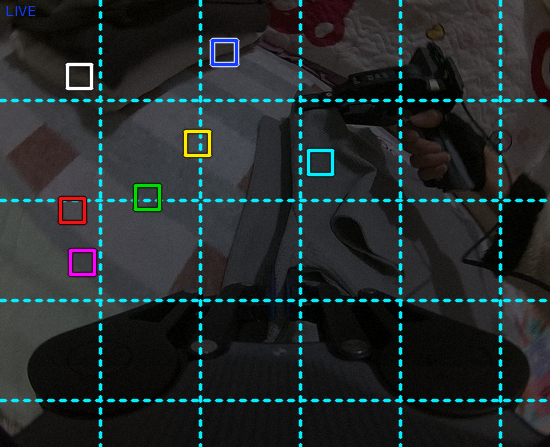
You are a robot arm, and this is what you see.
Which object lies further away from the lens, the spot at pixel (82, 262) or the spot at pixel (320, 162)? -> The spot at pixel (320, 162)
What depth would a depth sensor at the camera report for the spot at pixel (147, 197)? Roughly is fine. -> 19 cm
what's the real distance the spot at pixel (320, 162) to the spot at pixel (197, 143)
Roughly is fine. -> 12 cm
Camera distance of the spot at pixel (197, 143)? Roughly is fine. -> 24 cm
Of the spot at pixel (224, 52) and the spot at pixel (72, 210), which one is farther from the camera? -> The spot at pixel (224, 52)
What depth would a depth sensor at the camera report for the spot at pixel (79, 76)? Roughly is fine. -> 17 cm
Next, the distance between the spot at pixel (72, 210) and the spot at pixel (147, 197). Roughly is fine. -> 6 cm
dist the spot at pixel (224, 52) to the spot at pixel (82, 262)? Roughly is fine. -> 35 cm
